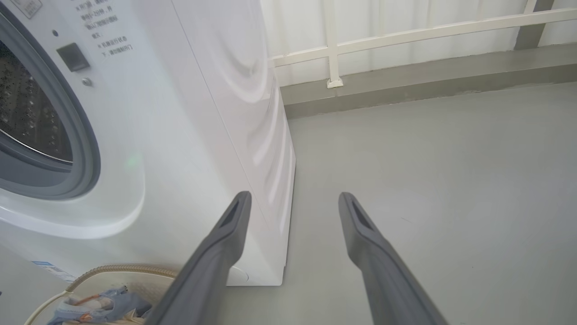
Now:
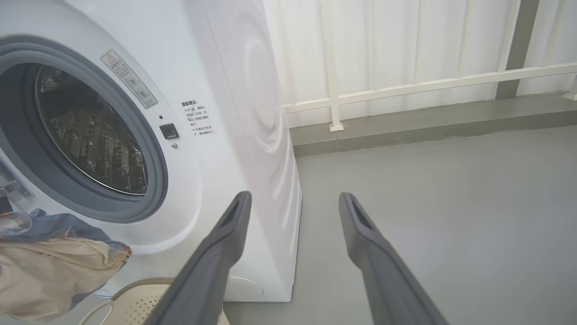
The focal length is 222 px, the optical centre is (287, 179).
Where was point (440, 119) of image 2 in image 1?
[454, 72]
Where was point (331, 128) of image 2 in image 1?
[328, 84]
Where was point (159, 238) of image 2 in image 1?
[109, 218]
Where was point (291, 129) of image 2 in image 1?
[282, 87]
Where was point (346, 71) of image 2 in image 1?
[347, 12]
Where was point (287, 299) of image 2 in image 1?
[278, 282]
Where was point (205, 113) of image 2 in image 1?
[111, 12]
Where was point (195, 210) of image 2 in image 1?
[140, 182]
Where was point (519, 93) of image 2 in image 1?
[541, 42]
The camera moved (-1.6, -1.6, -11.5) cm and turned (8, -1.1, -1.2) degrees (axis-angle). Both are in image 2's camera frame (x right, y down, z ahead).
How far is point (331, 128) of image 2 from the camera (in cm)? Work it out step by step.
In image 1: (328, 84)
Lens distortion: small
Corrected for the turn = (328, 84) rotated by (-8, 1.1, 1.2) degrees = (332, 119)
Disparity in y = 119 - 128 = -9 px, too small to triangulate
Depth ~ 121.3 cm
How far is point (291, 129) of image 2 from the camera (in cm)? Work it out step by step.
In image 1: (282, 87)
Lens distortion: small
Corrected for the turn = (282, 87) rotated by (-8, 1.1, 1.2) degrees = (288, 122)
Disparity in y = 122 - 129 = -7 px, too small to triangulate
Depth ~ 133.5 cm
